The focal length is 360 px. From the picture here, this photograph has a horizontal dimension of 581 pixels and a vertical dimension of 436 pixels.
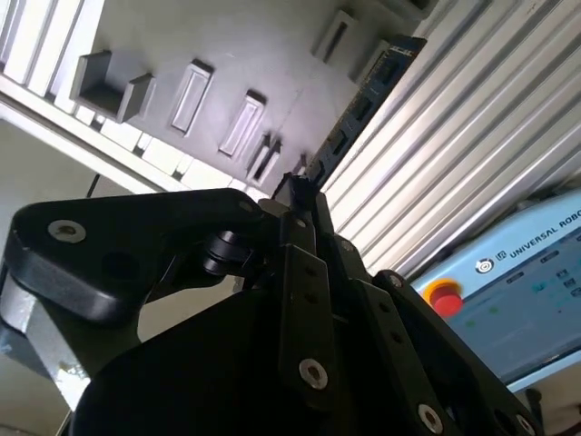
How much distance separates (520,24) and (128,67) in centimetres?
30.5

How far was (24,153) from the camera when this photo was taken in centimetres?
32.4

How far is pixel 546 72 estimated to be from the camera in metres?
0.289

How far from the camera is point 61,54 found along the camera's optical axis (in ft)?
0.924

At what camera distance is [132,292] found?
6.7 cm

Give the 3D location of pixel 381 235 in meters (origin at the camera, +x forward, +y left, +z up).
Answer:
(0.367, -0.094, -0.019)

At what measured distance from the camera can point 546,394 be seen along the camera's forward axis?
177.6 centimetres

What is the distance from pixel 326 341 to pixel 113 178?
318 millimetres

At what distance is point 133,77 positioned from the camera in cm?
28.3

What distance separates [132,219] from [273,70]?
230 mm

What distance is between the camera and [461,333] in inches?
15.55

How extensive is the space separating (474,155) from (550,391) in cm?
204.0

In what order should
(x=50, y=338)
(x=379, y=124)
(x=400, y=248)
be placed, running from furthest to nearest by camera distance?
(x=400, y=248) → (x=379, y=124) → (x=50, y=338)

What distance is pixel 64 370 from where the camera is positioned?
6.3cm

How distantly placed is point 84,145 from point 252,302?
1.010 feet

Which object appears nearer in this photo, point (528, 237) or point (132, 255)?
point (132, 255)

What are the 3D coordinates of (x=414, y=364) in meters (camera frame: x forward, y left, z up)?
(0.075, -0.026, -0.031)

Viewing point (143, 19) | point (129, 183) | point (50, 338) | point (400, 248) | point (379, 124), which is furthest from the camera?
point (400, 248)

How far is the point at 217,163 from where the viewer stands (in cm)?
31.9

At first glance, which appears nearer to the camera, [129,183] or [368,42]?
[368,42]

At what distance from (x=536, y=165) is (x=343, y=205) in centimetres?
18.1

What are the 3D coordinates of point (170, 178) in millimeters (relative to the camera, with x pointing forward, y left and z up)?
(336, 112, 36)

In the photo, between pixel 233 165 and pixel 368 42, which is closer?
pixel 368 42
